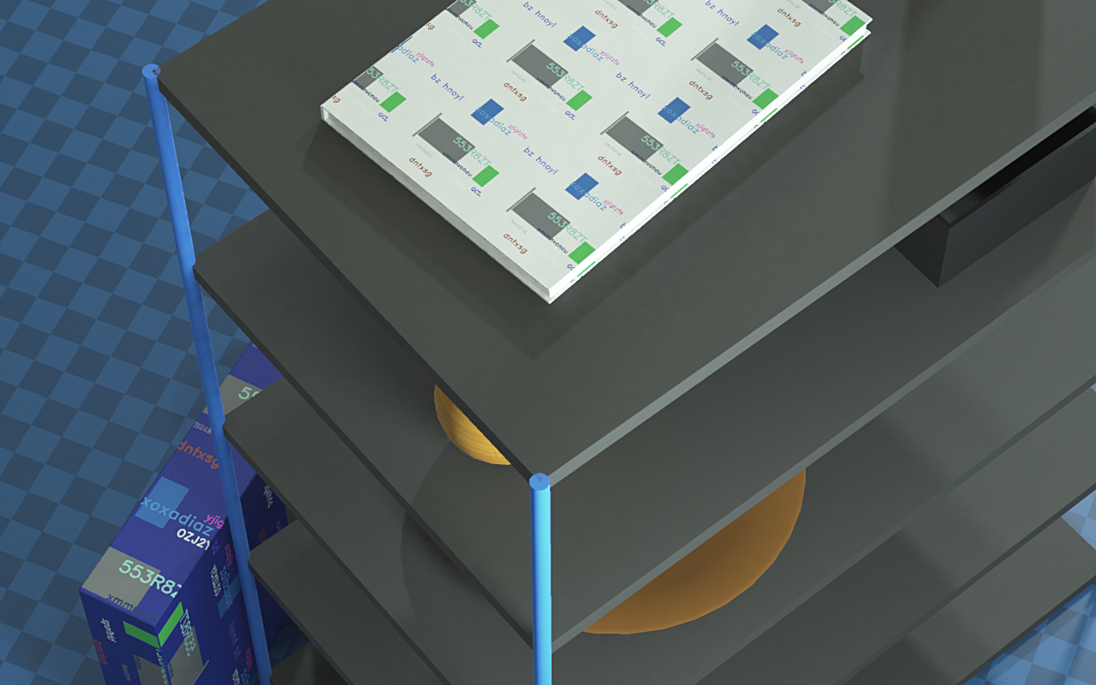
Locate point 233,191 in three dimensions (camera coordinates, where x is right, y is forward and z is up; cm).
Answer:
(-22.8, 210.0, 10.9)

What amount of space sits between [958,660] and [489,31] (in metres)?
0.69

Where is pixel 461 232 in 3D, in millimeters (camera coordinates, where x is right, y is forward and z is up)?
(-39, 1305, 49)

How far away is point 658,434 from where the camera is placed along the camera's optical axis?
1.43 meters

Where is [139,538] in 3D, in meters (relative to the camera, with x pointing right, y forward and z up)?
(-0.241, 1.713, -0.115)

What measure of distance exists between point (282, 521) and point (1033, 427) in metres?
0.48

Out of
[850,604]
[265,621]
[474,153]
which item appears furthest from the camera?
[265,621]

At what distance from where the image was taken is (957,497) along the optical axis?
1.76 meters

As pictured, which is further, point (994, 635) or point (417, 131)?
point (994, 635)

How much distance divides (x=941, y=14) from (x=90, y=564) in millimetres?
802

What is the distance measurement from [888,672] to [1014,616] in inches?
3.70

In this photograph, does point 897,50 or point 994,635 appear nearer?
point 897,50

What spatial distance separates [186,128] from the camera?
213.2 cm

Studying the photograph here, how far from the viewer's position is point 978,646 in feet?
6.18

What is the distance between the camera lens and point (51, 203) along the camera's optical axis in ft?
6.87

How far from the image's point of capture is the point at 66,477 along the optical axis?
1969mm

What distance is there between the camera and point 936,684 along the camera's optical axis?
1.87m

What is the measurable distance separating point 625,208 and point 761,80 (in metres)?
0.10

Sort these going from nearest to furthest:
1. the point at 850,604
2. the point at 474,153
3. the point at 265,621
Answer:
1. the point at 474,153
2. the point at 850,604
3. the point at 265,621

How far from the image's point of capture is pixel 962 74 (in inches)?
53.31

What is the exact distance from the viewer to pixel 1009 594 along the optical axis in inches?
74.93

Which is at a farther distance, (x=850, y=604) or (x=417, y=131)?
(x=850, y=604)

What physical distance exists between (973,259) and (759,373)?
130 mm
